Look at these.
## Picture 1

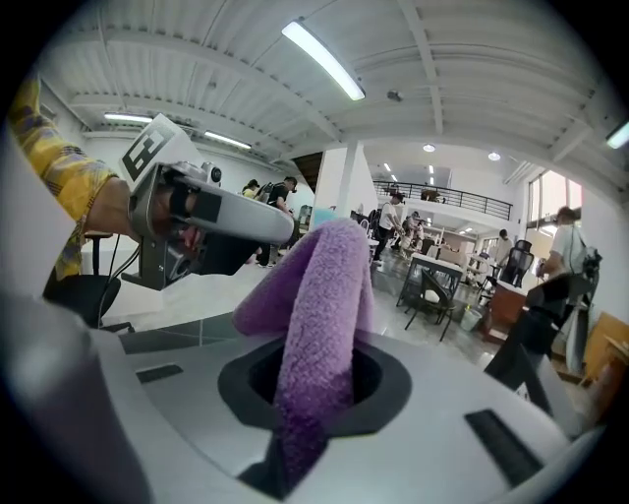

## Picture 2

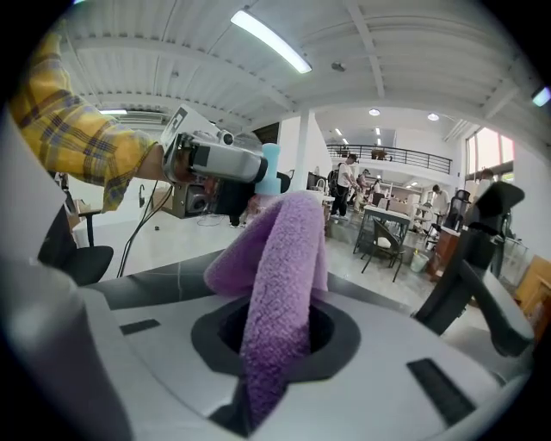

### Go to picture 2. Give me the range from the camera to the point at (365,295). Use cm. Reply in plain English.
Somewhere near 18 centimeters.

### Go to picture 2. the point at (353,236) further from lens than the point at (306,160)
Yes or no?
No.

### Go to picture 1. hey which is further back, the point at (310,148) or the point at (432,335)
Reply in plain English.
The point at (310,148), I'd say.

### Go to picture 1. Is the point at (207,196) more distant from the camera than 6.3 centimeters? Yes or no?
Yes.

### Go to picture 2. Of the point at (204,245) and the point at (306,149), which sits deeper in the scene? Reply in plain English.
The point at (306,149) is farther.

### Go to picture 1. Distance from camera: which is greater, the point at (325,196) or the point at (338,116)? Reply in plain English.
The point at (325,196), by depth.

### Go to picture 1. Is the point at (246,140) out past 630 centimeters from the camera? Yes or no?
No.

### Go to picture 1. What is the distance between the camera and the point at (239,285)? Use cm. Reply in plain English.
Roughly 178 centimeters from the viewpoint.

